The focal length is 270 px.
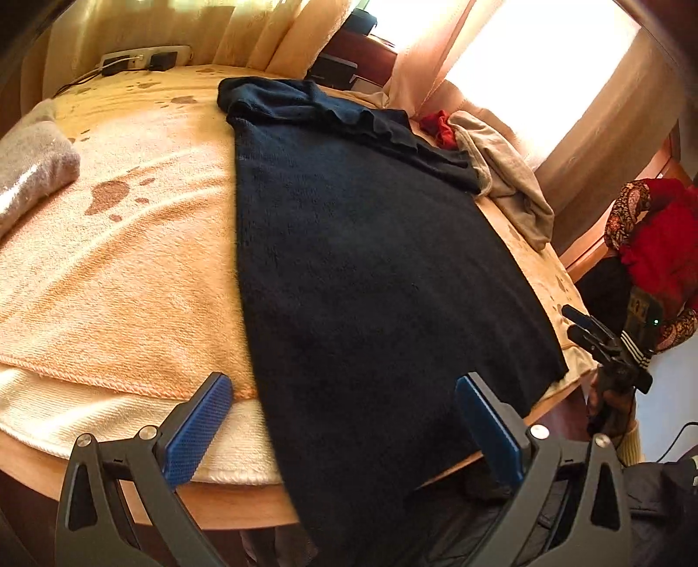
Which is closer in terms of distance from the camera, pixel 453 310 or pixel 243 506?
pixel 243 506

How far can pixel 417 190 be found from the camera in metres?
0.271

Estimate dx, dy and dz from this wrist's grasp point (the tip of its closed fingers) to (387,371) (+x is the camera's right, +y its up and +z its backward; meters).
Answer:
(0.023, -0.005, -0.006)

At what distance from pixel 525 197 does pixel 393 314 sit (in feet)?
1.598

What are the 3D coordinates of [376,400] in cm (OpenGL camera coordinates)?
(1.6, -5.1, -12.6)

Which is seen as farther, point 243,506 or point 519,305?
point 519,305

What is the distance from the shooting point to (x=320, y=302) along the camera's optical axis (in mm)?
144

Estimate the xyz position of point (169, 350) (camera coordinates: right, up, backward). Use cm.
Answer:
(-7.8, -2.4, -10.0)

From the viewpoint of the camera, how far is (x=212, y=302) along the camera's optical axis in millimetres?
122

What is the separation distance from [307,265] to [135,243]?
0.343 ft

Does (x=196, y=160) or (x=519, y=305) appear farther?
(x=519, y=305)

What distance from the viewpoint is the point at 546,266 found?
40.0cm

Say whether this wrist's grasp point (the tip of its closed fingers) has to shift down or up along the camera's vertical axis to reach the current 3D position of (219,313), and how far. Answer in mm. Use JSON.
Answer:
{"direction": "up", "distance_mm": 26}

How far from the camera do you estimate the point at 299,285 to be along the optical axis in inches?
5.67

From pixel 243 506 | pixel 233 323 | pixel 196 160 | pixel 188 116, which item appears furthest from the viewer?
pixel 188 116

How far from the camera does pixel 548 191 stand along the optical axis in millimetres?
685

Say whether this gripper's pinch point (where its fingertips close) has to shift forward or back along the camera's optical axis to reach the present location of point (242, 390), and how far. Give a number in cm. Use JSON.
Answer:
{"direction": "back", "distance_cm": 2.4}

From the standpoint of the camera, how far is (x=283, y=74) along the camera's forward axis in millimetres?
413

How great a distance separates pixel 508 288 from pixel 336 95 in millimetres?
486

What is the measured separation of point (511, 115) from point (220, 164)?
82.6 centimetres

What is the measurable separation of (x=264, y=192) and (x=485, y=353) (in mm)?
197

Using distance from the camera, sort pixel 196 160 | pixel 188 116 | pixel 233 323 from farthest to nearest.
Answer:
pixel 188 116
pixel 196 160
pixel 233 323

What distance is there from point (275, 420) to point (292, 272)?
0.079 metres

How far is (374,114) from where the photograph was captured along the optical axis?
0.981ft

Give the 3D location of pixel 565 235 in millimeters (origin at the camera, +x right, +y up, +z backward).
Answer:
(953, 262, -843)

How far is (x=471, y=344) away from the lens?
173mm

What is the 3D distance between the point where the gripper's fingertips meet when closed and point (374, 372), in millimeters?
17
